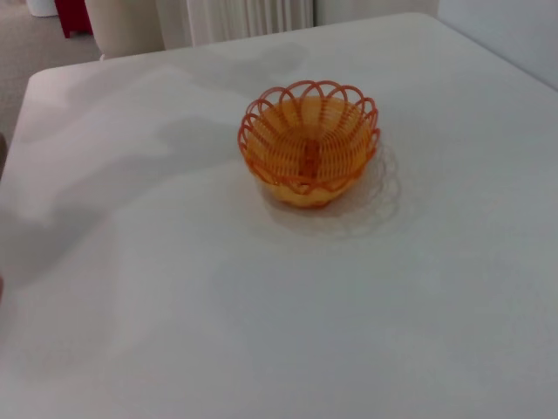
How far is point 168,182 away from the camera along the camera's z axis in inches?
19.49

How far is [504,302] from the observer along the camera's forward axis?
356 mm

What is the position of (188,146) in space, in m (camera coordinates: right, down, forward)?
(-0.098, -0.066, 0.545)

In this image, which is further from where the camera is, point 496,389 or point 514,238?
point 514,238

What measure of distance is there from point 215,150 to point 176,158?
0.131 feet

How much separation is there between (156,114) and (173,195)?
6.48 inches

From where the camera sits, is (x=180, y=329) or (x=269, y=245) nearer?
(x=180, y=329)

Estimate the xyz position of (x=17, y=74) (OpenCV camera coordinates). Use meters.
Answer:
(-1.230, -0.627, 2.464)

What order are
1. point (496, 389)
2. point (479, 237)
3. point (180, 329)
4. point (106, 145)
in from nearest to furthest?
point (496, 389), point (180, 329), point (479, 237), point (106, 145)

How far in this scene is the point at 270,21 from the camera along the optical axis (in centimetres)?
190.3

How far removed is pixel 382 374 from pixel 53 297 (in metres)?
0.239

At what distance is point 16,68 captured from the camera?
2.524 metres

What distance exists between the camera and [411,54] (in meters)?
0.692

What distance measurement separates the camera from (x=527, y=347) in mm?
326

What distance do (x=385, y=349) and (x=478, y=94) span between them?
1.213 ft

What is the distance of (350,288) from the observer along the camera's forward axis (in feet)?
1.227

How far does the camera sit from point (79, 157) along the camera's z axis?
541 millimetres

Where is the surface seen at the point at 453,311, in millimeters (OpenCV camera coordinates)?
(112, 67, 352)

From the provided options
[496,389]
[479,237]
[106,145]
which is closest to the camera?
[496,389]

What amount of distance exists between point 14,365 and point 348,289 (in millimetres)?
225

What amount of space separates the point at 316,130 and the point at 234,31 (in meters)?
1.493

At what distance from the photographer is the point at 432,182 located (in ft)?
1.531

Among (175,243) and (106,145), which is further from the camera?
(106,145)
